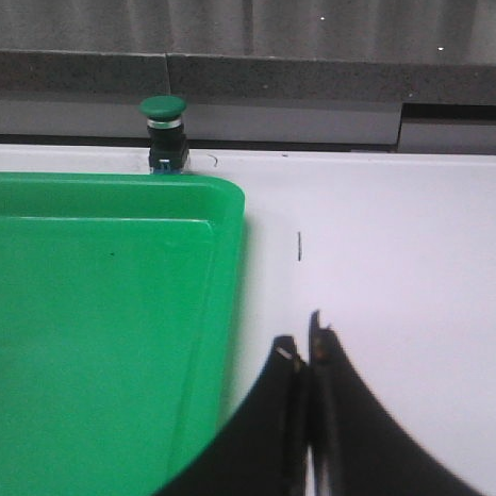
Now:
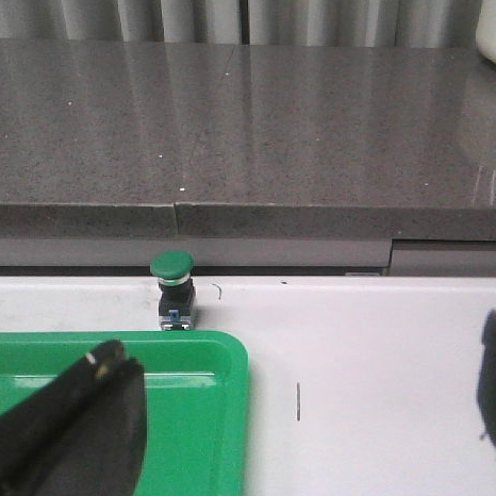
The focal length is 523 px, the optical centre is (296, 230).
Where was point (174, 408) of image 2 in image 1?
[163, 247]
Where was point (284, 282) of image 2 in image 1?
[285, 155]
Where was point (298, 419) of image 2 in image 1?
[299, 260]
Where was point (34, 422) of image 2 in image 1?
on the gripper
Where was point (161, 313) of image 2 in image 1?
[151, 164]
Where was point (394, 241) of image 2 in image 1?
[404, 109]
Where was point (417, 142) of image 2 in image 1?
[430, 22]
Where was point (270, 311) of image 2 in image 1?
[270, 176]
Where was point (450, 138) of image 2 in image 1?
[465, 20]
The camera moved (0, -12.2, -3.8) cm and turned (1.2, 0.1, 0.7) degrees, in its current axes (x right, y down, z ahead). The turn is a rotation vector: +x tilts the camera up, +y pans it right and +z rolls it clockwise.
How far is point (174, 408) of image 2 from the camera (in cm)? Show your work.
In image 1: (163, 247)
Lens distortion: small
Corrected for the turn = (163, 247) rotated by (-1.2, -0.1, -0.7) degrees = (162, 260)
Disparity in y = 260 - 408 = -148 px
Pixels from centre = 260 - 230 = 30 px
Depth = (focal length * move down - pixels from centre * move ahead) / disparity = (523 * (-12.2) - 30 * (-3.8)) / (-148) = (-6380.6 - (-114)) / (-148) = -6266.6 / (-148) = 42.3 cm
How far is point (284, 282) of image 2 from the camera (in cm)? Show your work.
In image 1: (285, 155)
Lens distortion: small
Corrected for the turn = (285, 155) rotated by (-1.2, -0.1, -0.7) degrees = (283, 166)
Disparity in y = 166 - 282 = -116 px
Pixels from centre = 166 - 230 = -64 px
Depth = (focal length * move down - pixels from centre * move ahead) / disparity = (523 * (-12.2) - (-64) * (-3.8)) / (-116) = (-6380.6 - 243.2) / (-116) = -6623.8 / (-116) = 57.1 cm
